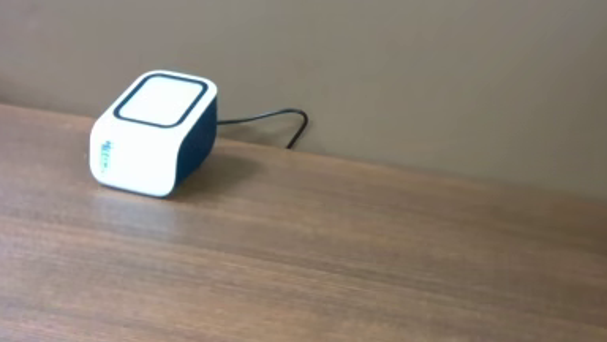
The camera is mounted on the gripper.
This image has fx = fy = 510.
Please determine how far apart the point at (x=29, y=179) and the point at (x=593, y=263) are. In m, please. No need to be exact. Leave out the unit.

0.55

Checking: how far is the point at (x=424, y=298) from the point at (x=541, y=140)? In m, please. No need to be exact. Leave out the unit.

0.30

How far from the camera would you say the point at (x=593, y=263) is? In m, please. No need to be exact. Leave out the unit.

0.46

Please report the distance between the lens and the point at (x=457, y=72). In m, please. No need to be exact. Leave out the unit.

0.58

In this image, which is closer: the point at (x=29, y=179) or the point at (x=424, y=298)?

point at (x=424, y=298)

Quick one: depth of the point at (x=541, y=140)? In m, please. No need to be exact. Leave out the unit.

0.59

